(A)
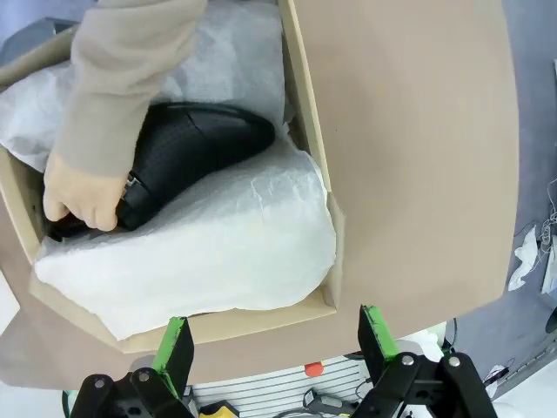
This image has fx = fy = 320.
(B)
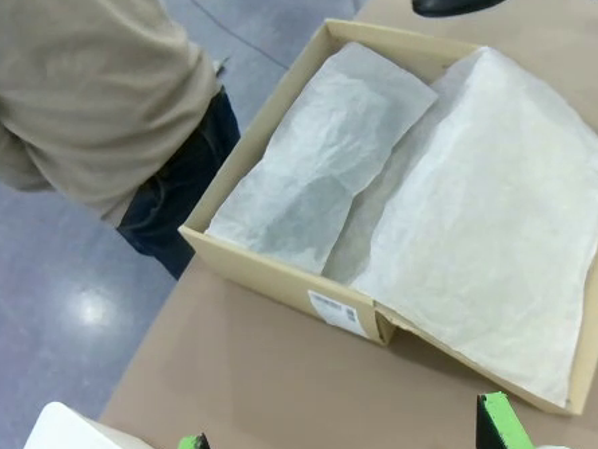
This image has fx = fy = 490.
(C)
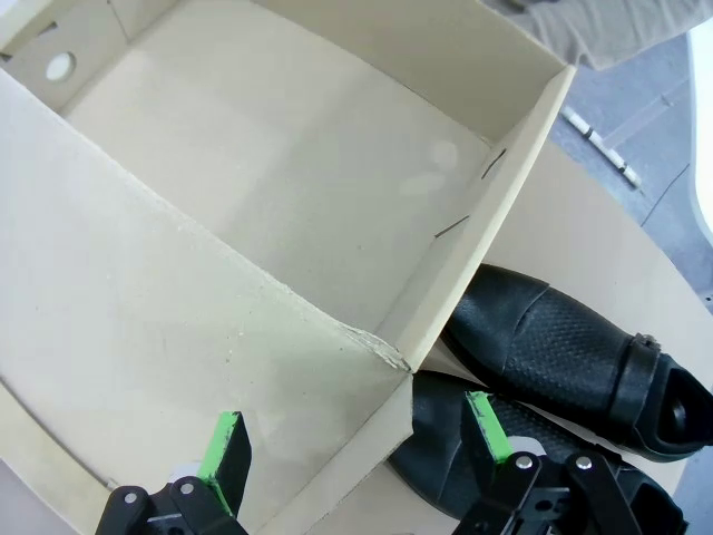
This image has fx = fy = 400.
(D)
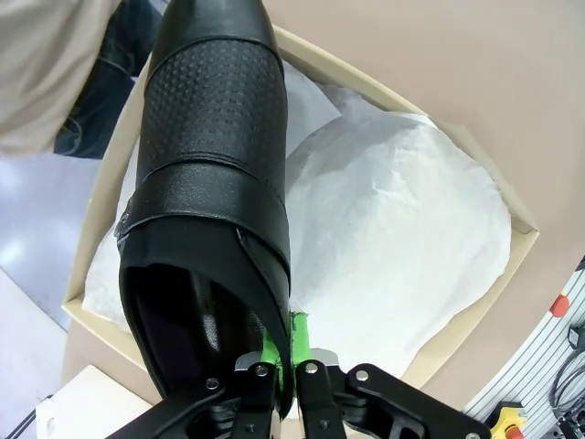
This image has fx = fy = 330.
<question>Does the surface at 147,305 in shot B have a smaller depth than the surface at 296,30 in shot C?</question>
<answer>No.</answer>
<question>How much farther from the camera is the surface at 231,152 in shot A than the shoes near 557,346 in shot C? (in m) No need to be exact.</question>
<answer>0.08m.</answer>
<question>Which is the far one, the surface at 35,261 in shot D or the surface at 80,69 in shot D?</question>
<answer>The surface at 35,261 in shot D.</answer>
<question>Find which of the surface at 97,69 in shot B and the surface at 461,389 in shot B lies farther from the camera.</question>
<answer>The surface at 97,69 in shot B.</answer>
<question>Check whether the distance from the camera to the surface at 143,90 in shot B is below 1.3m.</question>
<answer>Yes.</answer>
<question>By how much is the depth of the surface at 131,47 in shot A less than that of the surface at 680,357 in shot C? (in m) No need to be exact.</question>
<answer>0.16m.</answer>
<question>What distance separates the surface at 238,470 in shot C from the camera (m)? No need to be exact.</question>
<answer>0.11m.</answer>
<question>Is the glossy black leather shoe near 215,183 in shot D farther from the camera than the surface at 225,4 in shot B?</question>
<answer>No.</answer>
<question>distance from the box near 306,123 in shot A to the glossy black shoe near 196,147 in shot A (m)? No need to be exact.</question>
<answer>0.11m.</answer>
